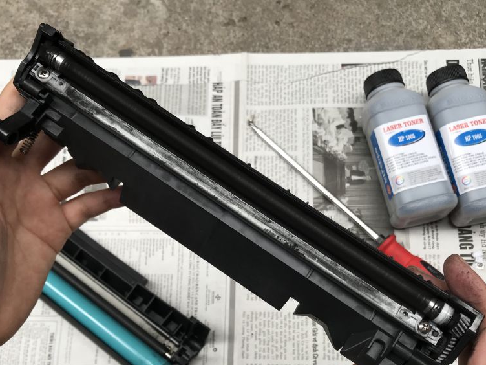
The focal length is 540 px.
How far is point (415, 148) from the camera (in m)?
0.534
